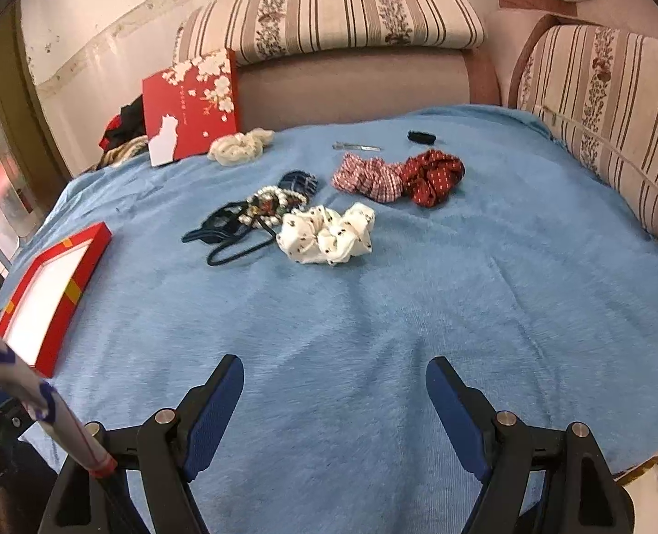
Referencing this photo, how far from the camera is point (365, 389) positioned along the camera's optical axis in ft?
0.553

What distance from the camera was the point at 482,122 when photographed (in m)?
0.481

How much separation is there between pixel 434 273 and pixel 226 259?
19.9 centimetres

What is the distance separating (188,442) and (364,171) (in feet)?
0.969

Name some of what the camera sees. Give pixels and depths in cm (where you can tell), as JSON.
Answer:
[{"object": "white dotted scrunchie", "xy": [325, 237], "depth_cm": 24.1}, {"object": "pearl bead bracelet", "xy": [270, 207]}, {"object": "small black clip", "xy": [421, 137], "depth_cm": 39.9}, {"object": "red checked scrunchie", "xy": [369, 179], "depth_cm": 29.9}, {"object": "dark red dotted scrunchie", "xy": [434, 177], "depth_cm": 28.8}, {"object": "metal hair clip", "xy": [356, 147]}]

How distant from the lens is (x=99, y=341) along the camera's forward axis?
221 mm

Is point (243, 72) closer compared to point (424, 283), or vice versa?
point (424, 283)

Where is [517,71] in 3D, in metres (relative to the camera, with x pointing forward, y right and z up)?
(0.452, 0.451, 0.488)

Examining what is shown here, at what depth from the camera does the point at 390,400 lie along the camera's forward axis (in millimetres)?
161

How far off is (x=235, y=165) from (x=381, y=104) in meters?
0.355

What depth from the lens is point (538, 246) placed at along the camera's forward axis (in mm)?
227

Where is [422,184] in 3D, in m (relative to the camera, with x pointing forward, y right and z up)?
(0.290, 0.101, 0.091)

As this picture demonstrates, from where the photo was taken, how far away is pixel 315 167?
1.274 feet

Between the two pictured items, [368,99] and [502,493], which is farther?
[368,99]

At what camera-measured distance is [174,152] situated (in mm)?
535

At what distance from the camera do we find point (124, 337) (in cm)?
22.3

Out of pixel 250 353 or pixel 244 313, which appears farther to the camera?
pixel 244 313

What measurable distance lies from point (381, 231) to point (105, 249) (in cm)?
40.9
